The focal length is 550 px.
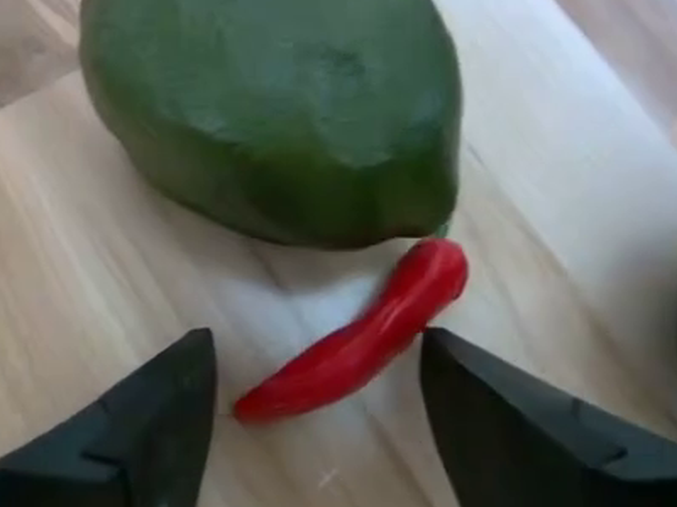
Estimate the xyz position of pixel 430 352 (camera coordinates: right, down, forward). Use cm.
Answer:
(1.7, 1.9, 10.5)

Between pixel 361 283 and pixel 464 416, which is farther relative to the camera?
pixel 361 283

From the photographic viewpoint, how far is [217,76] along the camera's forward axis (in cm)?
7.8

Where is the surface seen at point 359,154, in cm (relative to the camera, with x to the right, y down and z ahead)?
(0.3, -1.4, 8.1)

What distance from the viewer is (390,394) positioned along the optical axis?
0.371 ft

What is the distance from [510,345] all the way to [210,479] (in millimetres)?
67

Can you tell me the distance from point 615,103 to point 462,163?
4.2 centimetres

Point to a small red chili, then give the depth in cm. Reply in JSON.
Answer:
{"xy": [357, 347], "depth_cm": 10.2}

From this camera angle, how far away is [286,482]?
0.105 meters

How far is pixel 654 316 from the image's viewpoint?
128mm

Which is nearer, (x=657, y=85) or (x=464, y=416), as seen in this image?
(x=464, y=416)

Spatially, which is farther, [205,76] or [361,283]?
[361,283]

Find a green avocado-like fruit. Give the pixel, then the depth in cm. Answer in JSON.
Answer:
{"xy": [276, 92], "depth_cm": 7.9}

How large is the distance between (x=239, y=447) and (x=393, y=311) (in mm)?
40

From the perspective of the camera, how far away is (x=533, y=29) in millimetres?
142

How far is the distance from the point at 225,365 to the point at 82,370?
1.11 inches

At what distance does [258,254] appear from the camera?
115mm

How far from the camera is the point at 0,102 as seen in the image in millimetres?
112

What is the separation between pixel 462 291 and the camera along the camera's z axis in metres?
0.121
